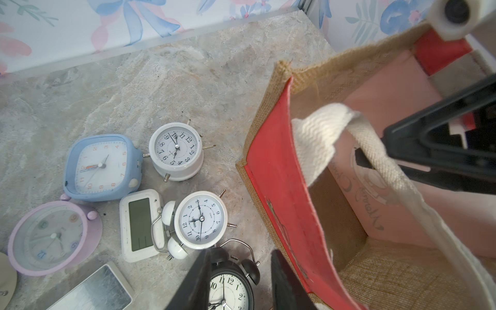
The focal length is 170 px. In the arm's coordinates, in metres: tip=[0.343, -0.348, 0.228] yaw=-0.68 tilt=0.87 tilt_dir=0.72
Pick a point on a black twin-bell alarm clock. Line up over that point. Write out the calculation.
Black twin-bell alarm clock: pixel (230, 290)
Going straight down, the gripper lands at: (220, 240)
Gap right in the image ≈ 0.015 m
Gap up in the image ≈ -0.058 m
Image right, in the arm's axes = (cos(yaw), sin(yaw)) = (cos(-0.68), sin(-0.68)) = (0.778, -0.629)
Image up, in the arm's axes = (-sin(yaw), cos(yaw)) = (0.629, 0.778)
Move = gap right × image right + gap up × image up = 0.015 × (0.778, -0.629) + (-0.058) × (0.629, 0.778) = (-0.025, -0.055) m
Goal = tip + move = (0.343, -0.348) + (-0.025, -0.055) = (0.318, -0.403) m
Distance to move = √((-0.025)² + (-0.055)²) = 0.060 m
Already lined up (within 0.02 m)? 0.060 ≥ 0.02, so no
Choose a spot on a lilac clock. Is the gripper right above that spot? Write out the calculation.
Lilac clock: pixel (53, 237)
Going straight down, the gripper lands at: (220, 240)
Gap right in the image ≈ -0.218 m
Gap up in the image ≈ 0.007 m
Image right, in the arm's axes = (cos(yaw), sin(yaw)) = (cos(-0.68), sin(-0.68)) = (0.778, -0.629)
Image up, in the arm's axes = (-sin(yaw), cos(yaw)) = (0.629, 0.778)
Move = gap right × image right + gap up × image up = -0.218 × (0.778, -0.629) + 0.007 × (0.629, 0.778) = (-0.165, 0.143) m
Goal = tip + move = (0.343, -0.348) + (-0.165, 0.143) = (0.178, -0.205) m
Distance to move = √((-0.165)² + 0.143²) = 0.218 m
Lined up (within 0.02 m)? 0.218 ≥ 0.02, so no
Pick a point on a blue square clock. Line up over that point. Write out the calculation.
Blue square clock: pixel (103, 168)
Going straight down, the gripper lands at: (220, 240)
Gap right in the image ≈ -0.180 m
Gap up in the image ≈ 0.096 m
Image right, in the arm's axes = (cos(yaw), sin(yaw)) = (cos(-0.68), sin(-0.68)) = (0.778, -0.629)
Image up, in the arm's axes = (-sin(yaw), cos(yaw)) = (0.629, 0.778)
Move = gap right × image right + gap up × image up = -0.180 × (0.778, -0.629) + 0.096 × (0.629, 0.778) = (-0.080, 0.188) m
Goal = tip + move = (0.343, -0.348) + (-0.080, 0.188) = (0.263, -0.160) m
Distance to move = √((-0.080)² + 0.188²) = 0.204 m
Already lined up (within 0.02 m)? 0.204 ≥ 0.02, so no
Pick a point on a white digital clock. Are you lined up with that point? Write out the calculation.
White digital clock: pixel (141, 225)
Going straight down, the gripper lands at: (220, 240)
Gap right in the image ≈ -0.116 m
Gap up in the image ≈ 0.021 m
Image right, in the arm's axes = (cos(yaw), sin(yaw)) = (cos(-0.68), sin(-0.68)) = (0.778, -0.629)
Image up, in the arm's axes = (-sin(yaw), cos(yaw)) = (0.629, 0.778)
Move = gap right × image right + gap up × image up = -0.116 × (0.778, -0.629) + 0.021 × (0.629, 0.778) = (-0.077, 0.089) m
Goal = tip + move = (0.343, -0.348) + (-0.077, 0.089) = (0.266, -0.259) m
Distance to move = √((-0.077)² + 0.089²) = 0.118 m
Lined up (within 0.02 m)? 0.118 ≥ 0.02, so no
